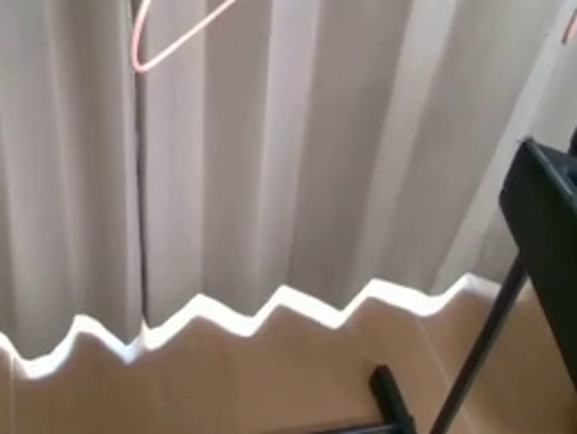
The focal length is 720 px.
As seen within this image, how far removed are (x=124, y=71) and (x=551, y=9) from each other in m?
0.66

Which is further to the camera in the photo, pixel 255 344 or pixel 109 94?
pixel 255 344

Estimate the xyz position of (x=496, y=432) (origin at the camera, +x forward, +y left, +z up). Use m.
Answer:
(1.413, -0.380, -0.402)

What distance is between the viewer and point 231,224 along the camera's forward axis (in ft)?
4.29

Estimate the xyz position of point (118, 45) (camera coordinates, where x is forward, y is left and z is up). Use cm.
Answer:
(93.4, 22.7, 22.8)

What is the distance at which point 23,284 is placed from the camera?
3.935ft

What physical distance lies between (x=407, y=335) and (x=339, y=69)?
2.107 ft

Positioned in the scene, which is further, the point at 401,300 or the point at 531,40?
the point at 401,300

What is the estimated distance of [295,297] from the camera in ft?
5.09

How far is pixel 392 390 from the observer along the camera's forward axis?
1.40 m

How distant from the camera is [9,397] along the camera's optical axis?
1316 mm

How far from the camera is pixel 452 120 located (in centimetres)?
130.7

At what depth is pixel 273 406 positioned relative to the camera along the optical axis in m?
1.39

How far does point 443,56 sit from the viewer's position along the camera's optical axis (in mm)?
1221

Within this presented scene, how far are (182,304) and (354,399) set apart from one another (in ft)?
1.25

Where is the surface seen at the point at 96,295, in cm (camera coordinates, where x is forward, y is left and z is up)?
(133.5, 36.6, -14.8)

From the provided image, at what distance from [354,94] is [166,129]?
0.31m

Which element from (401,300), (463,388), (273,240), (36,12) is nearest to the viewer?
(36,12)

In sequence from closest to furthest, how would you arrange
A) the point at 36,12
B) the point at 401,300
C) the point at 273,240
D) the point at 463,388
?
the point at 36,12 < the point at 463,388 < the point at 273,240 < the point at 401,300

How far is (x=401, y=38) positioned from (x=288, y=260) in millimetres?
549

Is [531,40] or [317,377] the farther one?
[317,377]

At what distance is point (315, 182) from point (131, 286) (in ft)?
1.25

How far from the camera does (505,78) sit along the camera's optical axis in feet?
4.05
